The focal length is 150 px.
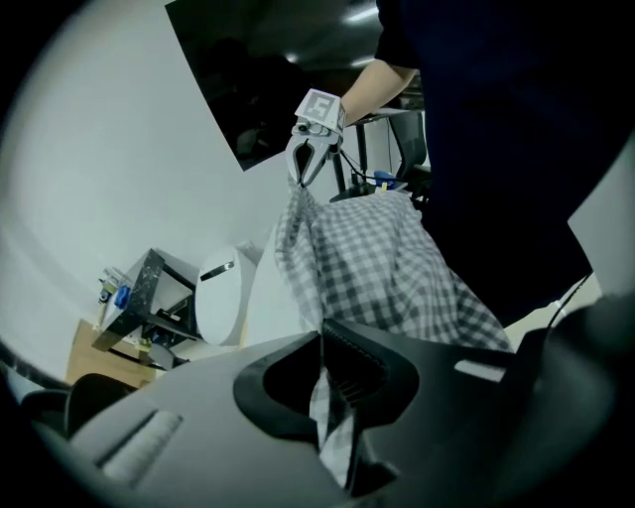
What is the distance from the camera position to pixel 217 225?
3.005 feet

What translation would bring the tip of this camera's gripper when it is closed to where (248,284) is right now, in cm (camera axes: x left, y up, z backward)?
(45.1, -15.6, -75.4)

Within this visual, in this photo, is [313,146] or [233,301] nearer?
[313,146]

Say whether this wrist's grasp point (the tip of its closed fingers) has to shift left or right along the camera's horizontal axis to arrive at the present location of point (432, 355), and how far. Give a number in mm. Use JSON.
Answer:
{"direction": "right", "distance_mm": 41}

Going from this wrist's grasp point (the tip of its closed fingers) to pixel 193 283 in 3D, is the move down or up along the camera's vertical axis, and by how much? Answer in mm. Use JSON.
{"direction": "down", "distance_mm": 230}

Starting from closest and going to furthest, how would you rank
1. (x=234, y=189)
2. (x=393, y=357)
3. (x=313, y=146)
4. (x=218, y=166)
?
(x=393, y=357)
(x=313, y=146)
(x=218, y=166)
(x=234, y=189)

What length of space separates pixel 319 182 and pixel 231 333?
115.0 centimetres

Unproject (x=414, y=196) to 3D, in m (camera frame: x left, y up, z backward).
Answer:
(-0.761, 0.435, -1.064)

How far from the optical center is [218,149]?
66.1 centimetres

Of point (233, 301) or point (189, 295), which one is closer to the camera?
point (233, 301)

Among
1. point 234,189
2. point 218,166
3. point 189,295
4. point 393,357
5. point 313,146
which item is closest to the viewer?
point 393,357

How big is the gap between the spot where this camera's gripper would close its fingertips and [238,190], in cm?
102.4

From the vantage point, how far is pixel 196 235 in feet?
2.861

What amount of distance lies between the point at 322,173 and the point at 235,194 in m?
0.639

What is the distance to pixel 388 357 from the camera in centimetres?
5.7

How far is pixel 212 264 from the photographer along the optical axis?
3.015 feet

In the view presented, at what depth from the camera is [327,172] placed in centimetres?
106.5

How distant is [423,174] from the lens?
2.862 feet

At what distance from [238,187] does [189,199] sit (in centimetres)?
32.8

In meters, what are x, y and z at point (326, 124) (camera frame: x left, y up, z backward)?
(-0.012, 0.236, -0.232)

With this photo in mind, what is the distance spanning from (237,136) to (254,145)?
6.4 cm

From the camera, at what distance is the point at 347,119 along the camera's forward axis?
290mm

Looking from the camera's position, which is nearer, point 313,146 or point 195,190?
point 313,146

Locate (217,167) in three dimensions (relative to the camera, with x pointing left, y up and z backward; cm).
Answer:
(60.4, 49.3, -71.6)

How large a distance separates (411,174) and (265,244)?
1.350 m

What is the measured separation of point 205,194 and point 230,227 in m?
0.284

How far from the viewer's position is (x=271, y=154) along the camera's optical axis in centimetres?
46.7
